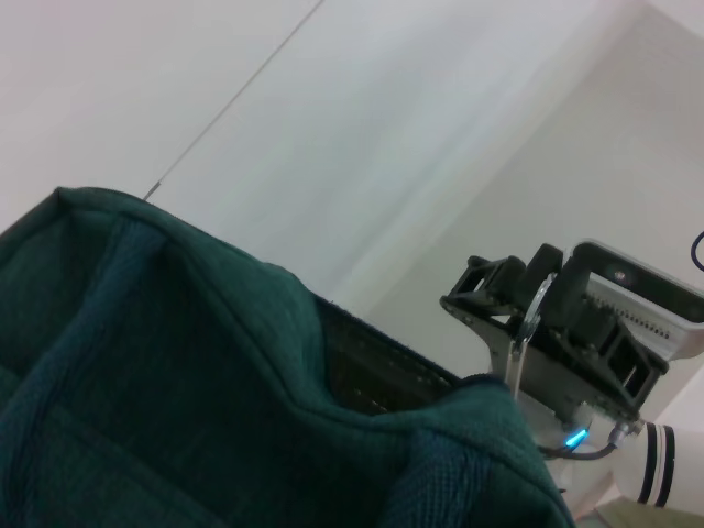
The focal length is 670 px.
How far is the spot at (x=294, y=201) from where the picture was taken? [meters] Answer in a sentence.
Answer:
Looking through the camera, the spot at (x=294, y=201) is about 0.87 meters away.
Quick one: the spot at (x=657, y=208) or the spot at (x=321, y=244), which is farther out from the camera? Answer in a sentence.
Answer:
In terms of distance to the camera, between the spot at (x=321, y=244) and the spot at (x=657, y=208) the larger belongs to the spot at (x=657, y=208).
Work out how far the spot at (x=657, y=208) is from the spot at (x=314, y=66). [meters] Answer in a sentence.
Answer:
In the real scene, the spot at (x=657, y=208) and the spot at (x=314, y=66) are separated by 1.21 meters, point to point.
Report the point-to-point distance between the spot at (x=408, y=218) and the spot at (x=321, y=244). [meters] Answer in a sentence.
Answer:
The distance of the spot at (x=408, y=218) from the spot at (x=321, y=244) is about 0.32 meters.
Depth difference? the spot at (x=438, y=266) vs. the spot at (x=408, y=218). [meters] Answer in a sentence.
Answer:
The spot at (x=438, y=266) is farther from the camera than the spot at (x=408, y=218) by 0.30 meters.
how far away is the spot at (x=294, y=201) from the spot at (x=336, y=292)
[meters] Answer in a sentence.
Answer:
The Euclidean distance from the spot at (x=336, y=292) to the spot at (x=294, y=201) measures 0.43 meters.
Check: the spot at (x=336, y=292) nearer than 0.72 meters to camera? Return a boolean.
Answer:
false
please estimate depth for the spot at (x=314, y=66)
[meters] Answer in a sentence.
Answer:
The spot at (x=314, y=66) is at a depth of 0.69 meters.
